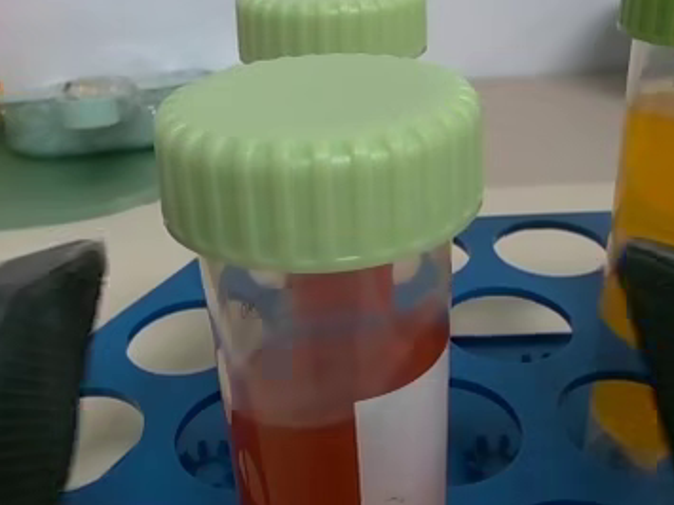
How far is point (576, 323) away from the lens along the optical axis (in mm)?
168

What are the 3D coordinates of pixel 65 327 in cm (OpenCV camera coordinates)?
(-3.1, 0.8, 8.4)

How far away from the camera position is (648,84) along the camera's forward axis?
0.135m

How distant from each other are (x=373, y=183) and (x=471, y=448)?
91mm

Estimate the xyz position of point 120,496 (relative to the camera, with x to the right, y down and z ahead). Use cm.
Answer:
(-3.7, 4.2, 13.0)

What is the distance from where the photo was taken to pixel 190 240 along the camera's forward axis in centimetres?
7.3

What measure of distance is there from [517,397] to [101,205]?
265 mm

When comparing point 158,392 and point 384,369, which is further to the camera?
point 158,392

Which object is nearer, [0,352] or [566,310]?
[0,352]

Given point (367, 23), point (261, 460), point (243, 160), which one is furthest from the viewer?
point (367, 23)

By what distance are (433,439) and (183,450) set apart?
70 mm

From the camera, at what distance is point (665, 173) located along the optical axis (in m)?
0.141

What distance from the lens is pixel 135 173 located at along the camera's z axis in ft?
1.290

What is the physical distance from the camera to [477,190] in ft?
0.257

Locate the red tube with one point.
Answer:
(331, 367)

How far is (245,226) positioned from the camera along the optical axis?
0.069m

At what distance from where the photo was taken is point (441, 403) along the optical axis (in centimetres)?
9.0

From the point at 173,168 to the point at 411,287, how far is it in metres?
0.026
